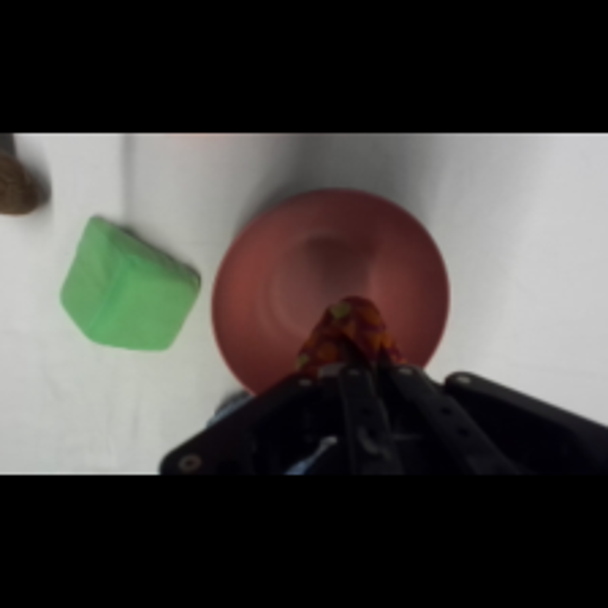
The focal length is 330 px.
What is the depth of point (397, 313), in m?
0.282
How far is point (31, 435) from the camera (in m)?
0.315
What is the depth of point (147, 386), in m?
0.309
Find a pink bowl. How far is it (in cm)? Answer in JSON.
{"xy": [299, 259], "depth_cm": 28.0}
